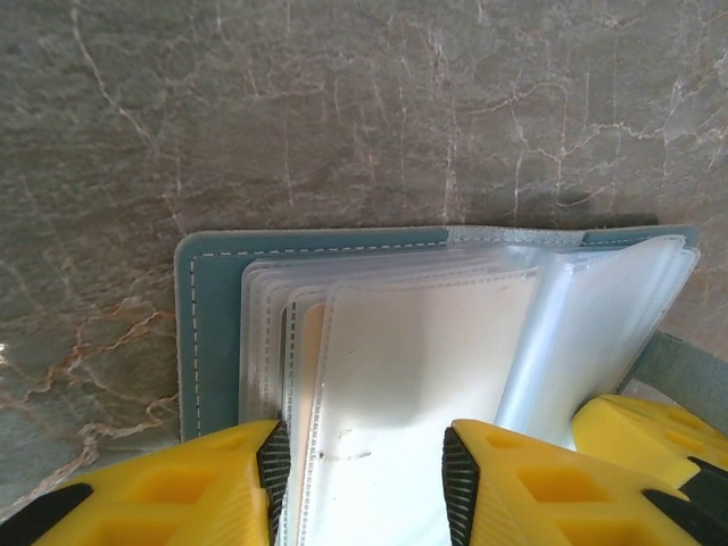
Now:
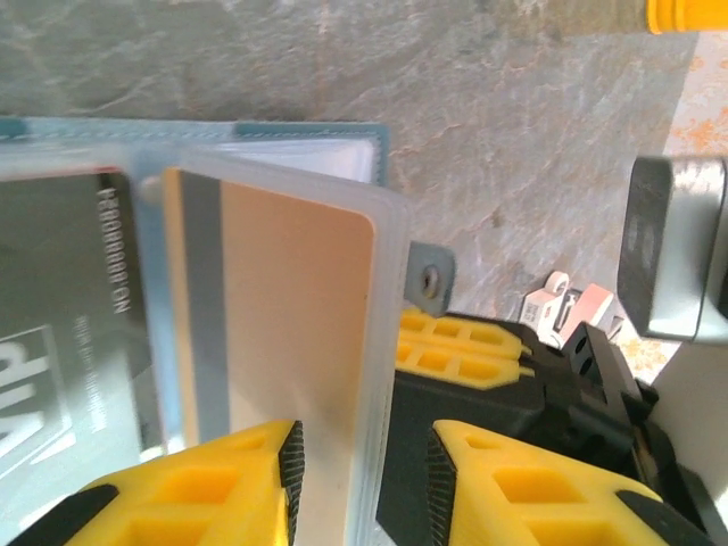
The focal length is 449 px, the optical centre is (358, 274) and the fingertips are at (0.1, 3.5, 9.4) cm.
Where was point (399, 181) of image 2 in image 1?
[703, 294]
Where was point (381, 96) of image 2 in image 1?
[723, 221]
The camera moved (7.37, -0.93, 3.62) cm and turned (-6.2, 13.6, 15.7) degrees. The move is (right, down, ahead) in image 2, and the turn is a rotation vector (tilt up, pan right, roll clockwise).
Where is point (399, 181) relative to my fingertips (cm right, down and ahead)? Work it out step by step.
Match in image 1: (703, 294)
Lens distortion: small
Without the rotation = (703, 294) rotated by (6.2, -13.6, -15.7) degrees = (549, 177)
Parallax in x = 549 - 399 = 150 px
Pixels from centre = 549 - 358 = 191 px
Depth = (focal length × move right - pixels from centre × move ahead) / parallax = (449 × 7.37 - 191 × 3.62) / 150 = (3309.13 - 691.42) / 150 = 2617.71 / 150 = 17.5 cm
Right of the camera = (x - centre x) × depth / focal length = (399 - 358) × 17.5 / 449 = 1.6 cm
Down from the camera = (y - centre y) × depth / focal length = (181 - 274) × 17.5 / 449 = -3.6 cm
From the fingertips = (right, down, depth) - fingertips = (1.6, -3.6, 17.5) - (0.1, 3.5, 9.4) = (1.5, -7.1, 8.1) cm
If I closed now, would that point be between the fingertips? no
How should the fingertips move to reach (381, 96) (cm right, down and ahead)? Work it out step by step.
Match in image 1: (723, 221)
Lens distortion: small
Without the rotation = (723, 221) rotated by (6.2, -13.6, -15.7) degrees = (551, 109)
Parallax in x = 551 - 381 = 170 px
Pixels from centre = 551 - 358 = 193 px
Depth = (focal length × move right - pixels from centre × move ahead) / parallax = (449 × 7.37 - 193 × 3.62) / 170 = (3309.13 - 698.66) / 170 = 2610.47 / 170 = 15.4 cm
Right of the camera = (x - centre x) × depth / focal length = (381 - 358) × 15.4 / 449 = 0.8 cm
Down from the camera = (y - centre y) × depth / focal length = (96 - 274) × 15.4 / 449 = -6.1 cm
From the fingertips = (right, down, depth) - fingertips = (0.8, -6.1, 15.4) - (0.1, 3.5, 9.4) = (0.7, -9.6, 6.0) cm
If I closed now, would that point be between the fingertips? no
